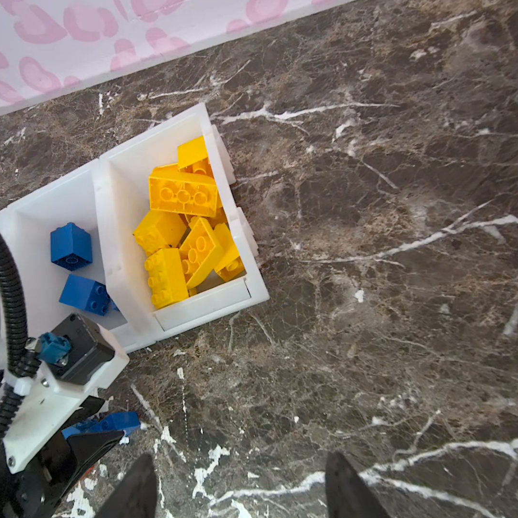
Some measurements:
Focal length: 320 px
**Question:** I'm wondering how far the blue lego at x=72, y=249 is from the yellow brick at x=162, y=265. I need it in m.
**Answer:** Roughly 0.137 meters

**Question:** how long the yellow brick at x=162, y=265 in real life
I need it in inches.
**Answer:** Roughly 1.9 inches

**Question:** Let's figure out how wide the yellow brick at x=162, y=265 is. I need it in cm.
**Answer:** Roughly 3.4 centimeters

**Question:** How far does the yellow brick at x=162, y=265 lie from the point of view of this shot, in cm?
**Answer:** Roughly 30.0 centimeters

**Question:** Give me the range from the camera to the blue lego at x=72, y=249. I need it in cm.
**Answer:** Roughly 36.8 centimeters

